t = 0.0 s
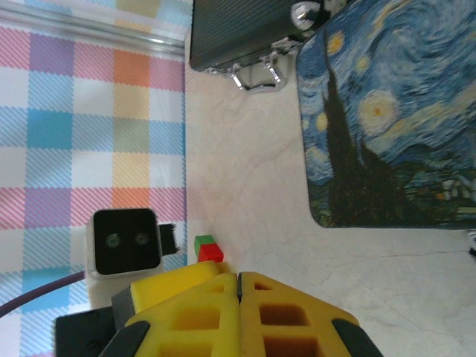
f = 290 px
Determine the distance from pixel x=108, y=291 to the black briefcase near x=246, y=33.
268 mm
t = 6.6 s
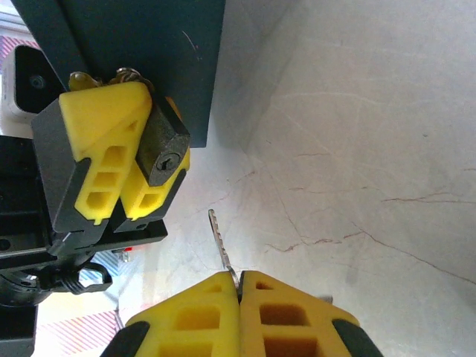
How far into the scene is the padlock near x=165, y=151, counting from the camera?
That's 120 mm.
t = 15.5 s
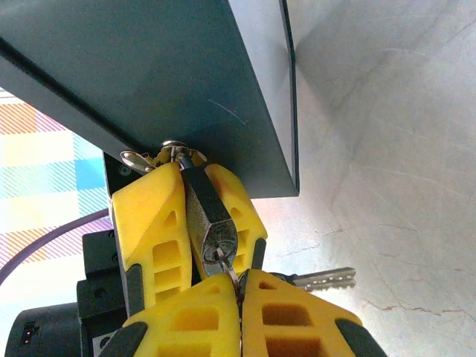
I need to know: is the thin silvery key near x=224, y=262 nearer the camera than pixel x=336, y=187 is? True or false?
true
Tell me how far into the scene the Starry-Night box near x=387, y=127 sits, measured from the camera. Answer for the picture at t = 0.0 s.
Its depth is about 145 mm.
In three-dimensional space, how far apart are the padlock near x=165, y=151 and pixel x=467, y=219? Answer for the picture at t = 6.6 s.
About 106 mm apart.
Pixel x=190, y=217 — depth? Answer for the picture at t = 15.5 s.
Estimated at 103 mm.
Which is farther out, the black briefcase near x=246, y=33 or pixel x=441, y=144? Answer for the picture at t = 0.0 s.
The black briefcase near x=246, y=33.
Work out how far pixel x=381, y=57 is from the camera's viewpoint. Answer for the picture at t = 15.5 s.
I'd say 147 mm.
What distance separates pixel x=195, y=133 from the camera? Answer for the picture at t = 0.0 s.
About 650 mm from the camera.
